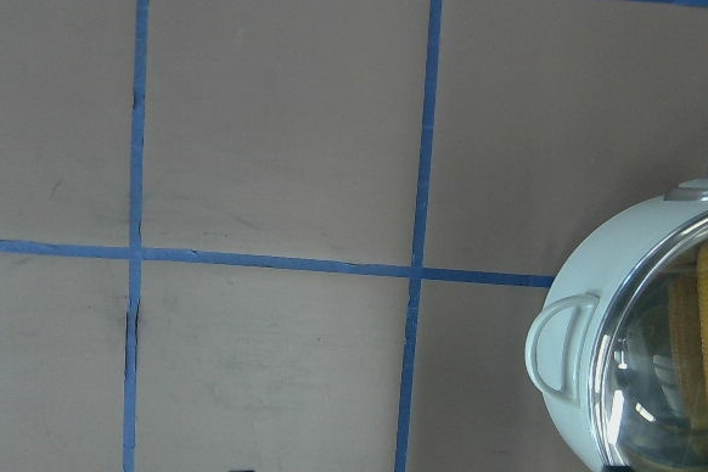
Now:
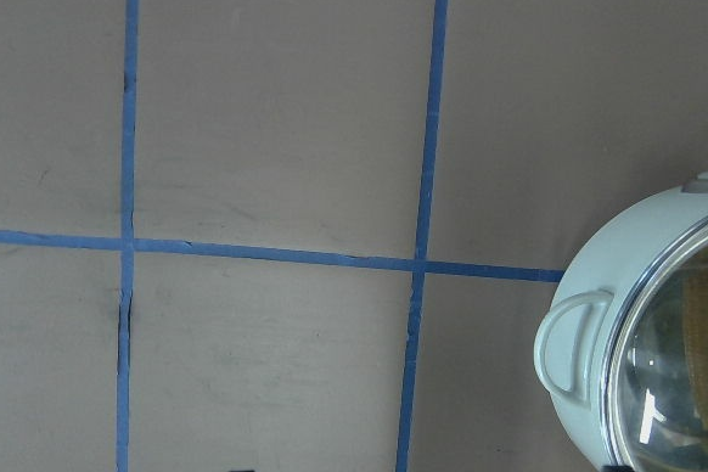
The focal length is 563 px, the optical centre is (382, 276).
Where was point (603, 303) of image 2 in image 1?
[591, 305]
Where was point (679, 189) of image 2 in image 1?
[662, 197]
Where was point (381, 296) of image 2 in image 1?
[379, 302]
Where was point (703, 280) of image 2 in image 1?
[687, 283]
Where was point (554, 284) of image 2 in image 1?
[544, 289]
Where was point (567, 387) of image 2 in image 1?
[558, 387]
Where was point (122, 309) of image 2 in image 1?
[129, 316]
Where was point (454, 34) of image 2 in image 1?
[447, 52]
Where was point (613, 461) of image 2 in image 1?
[606, 460]
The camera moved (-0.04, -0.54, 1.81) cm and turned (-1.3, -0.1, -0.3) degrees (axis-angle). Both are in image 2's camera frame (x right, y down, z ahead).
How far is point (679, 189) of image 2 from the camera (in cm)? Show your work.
Same point in image 1: (662, 197)
Lens distortion: small
Without the rotation = (662, 197) rotated by (1.3, 0.1, 0.3) degrees = (665, 185)
Shift in x = 665 - 679 = -14 px
Pixels from centre = 665 - 382 = 283 px
Depth = (focal length * move right - pixels from centre * move ahead) / shift = (563 * (-0.04) - 283 * 1.81) / (-14) = (-22.52 - 512.23) / (-14) = -534.75 / (-14) = 38.2 cm
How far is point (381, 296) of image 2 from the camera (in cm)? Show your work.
Same point in image 1: (379, 302)
Lens distortion: small
Without the rotation = (379, 302) rotated by (1.3, 0.1, 0.3) degrees = (380, 289)
Shift in y = 289 - 296 = -7 px, too small to triangulate
Estimated depth ≈ 46.3 cm
